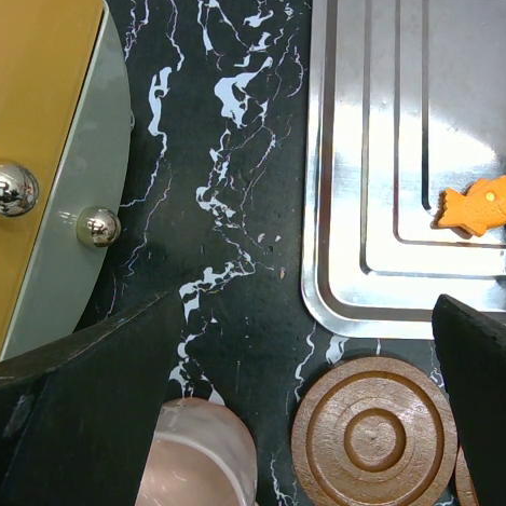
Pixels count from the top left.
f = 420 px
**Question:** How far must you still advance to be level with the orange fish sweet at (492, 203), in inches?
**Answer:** 5.1 in ahead.

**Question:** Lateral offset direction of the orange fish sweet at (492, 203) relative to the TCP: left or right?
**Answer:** The orange fish sweet at (492, 203)? right.

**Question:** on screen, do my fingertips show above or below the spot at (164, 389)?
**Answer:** The fingertips appear above the spot at (164, 389) in the shot.

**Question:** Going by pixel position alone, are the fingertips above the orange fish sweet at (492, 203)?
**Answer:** No.

